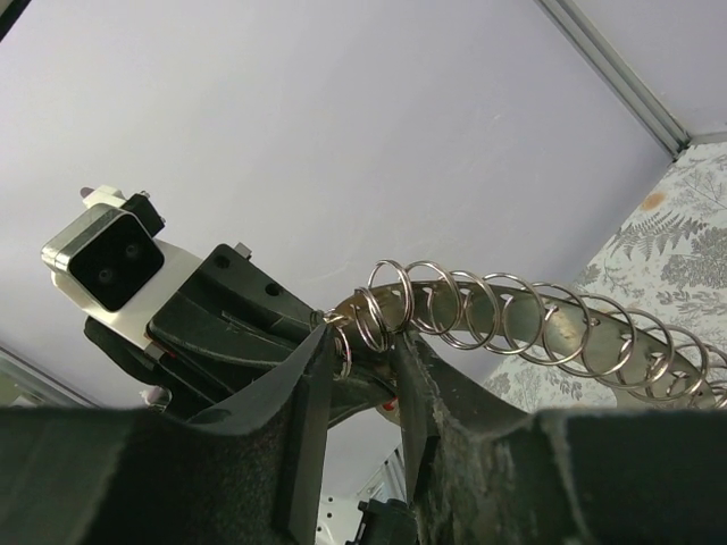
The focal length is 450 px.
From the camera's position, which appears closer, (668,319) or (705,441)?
(705,441)

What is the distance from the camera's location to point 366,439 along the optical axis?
0.849m

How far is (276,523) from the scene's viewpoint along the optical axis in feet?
0.244

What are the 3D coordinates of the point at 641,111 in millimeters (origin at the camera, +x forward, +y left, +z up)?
(778, -484, 293)

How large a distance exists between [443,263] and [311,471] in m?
0.709

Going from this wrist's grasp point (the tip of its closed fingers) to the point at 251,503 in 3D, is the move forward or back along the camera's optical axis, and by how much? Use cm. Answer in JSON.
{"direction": "back", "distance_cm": 8.9}

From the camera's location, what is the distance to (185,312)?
21.9cm

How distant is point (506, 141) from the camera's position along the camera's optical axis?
2.525ft

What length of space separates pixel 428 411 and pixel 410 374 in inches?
1.00

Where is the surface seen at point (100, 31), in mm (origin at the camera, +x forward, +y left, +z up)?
(651, 395, 365)

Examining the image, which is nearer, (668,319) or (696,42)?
(668,319)

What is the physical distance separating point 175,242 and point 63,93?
0.884 ft

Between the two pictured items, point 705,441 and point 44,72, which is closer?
point 705,441

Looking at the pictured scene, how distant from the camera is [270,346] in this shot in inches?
8.23

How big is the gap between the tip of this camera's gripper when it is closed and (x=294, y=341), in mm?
79

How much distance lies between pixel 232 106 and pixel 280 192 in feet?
0.497

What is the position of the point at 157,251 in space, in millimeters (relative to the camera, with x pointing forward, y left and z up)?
(238, 113, 14)

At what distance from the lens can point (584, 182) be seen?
80.5 cm

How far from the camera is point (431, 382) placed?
9.6cm

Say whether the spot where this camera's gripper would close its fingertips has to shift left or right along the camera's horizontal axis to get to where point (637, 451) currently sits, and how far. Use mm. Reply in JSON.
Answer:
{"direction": "right", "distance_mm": 21}

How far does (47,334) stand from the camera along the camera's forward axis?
2.387 ft

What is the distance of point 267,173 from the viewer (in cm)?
72.6

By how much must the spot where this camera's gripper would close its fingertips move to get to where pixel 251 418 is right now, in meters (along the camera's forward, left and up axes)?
(-0.076, 0.018, -0.005)

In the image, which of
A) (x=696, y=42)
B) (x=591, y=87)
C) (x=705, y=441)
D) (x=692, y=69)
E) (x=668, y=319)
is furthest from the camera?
(x=591, y=87)

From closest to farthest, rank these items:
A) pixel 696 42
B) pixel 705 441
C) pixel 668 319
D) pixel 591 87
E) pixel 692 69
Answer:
pixel 705 441, pixel 668 319, pixel 696 42, pixel 692 69, pixel 591 87

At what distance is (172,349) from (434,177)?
620mm

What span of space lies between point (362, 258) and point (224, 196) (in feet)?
0.826
